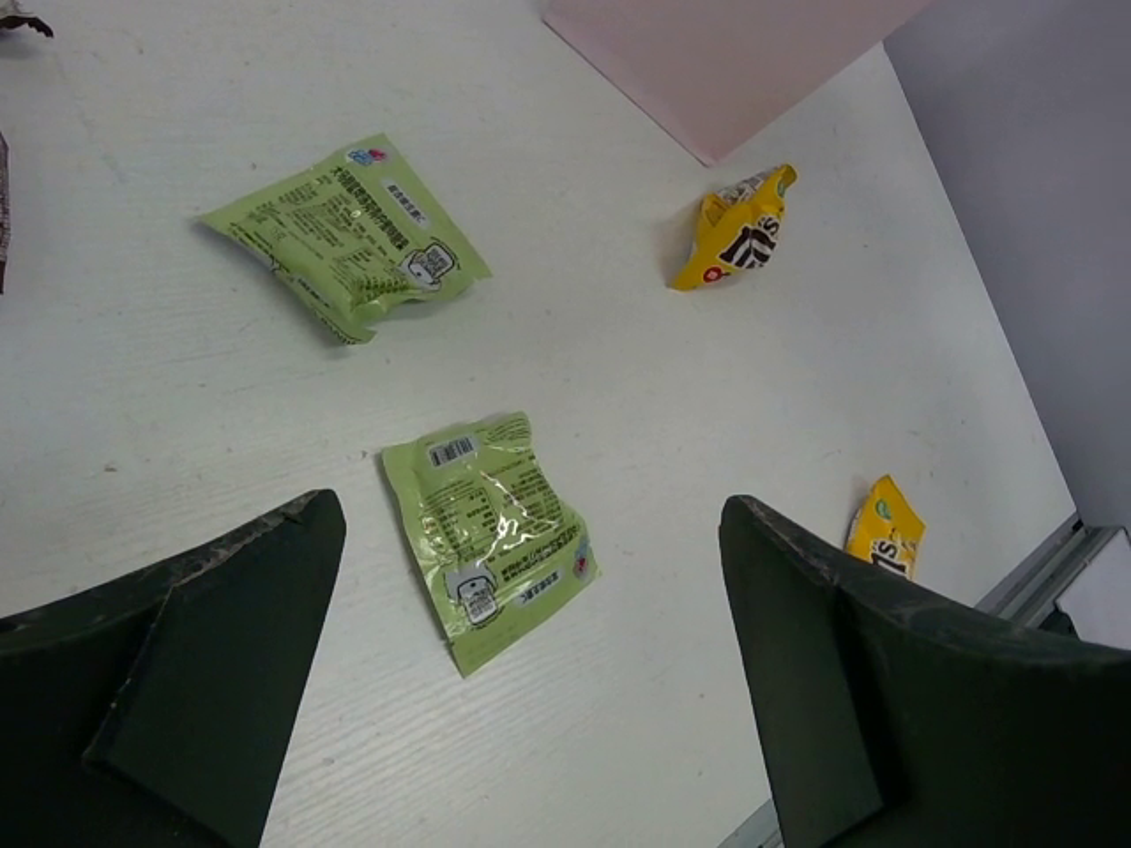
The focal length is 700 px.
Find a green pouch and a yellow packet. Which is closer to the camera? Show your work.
Green pouch: at (500, 548), depth ~ 31.3 cm
Yellow packet: at (739, 216), depth ~ 40.9 cm
Depths: 31.3 < 40.9
Closer to the camera: green pouch
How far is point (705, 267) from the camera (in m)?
0.430
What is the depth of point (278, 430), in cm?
28.7
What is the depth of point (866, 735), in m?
0.079
